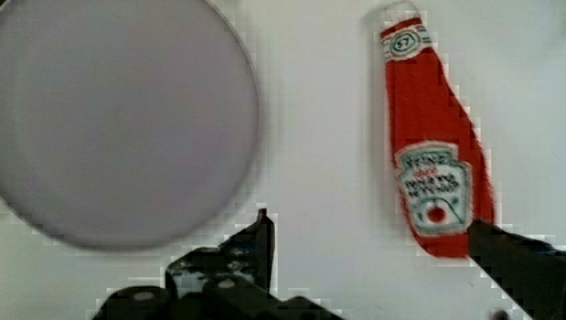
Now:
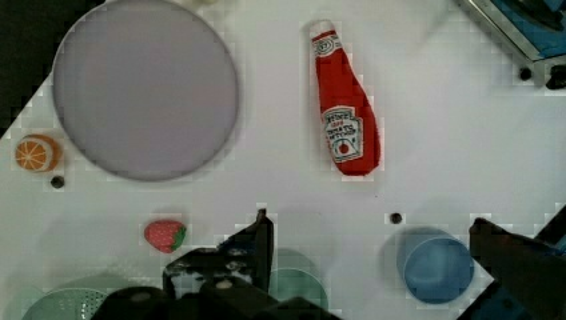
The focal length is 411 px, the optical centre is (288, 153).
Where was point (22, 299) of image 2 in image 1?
out of view
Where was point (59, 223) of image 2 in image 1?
out of view
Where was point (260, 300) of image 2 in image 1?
on the gripper
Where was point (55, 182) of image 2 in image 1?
out of view
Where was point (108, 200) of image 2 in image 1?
out of view
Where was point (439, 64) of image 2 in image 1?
out of view
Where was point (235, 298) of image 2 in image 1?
on the gripper
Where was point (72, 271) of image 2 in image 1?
out of view
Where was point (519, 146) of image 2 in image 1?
out of view
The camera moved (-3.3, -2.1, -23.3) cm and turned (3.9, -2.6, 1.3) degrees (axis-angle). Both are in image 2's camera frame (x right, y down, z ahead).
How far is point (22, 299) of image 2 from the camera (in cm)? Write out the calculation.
In image 1: out of view, so can't triangulate
Estimated depth: about 54.3 cm
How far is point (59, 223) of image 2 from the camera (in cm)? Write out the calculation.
In image 1: out of view, so can't triangulate
Estimated depth: about 53.9 cm
